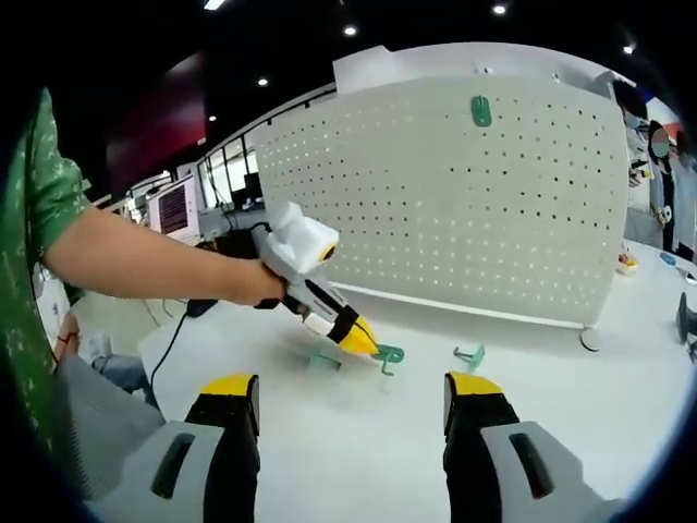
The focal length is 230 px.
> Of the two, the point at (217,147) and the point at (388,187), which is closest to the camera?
Looks like the point at (388,187).
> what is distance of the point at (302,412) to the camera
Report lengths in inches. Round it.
About 9 in from the camera.
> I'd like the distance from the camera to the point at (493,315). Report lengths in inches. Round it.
Maybe 13 in.
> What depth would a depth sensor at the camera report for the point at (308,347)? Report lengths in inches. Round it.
The camera is 13 in from the point at (308,347).
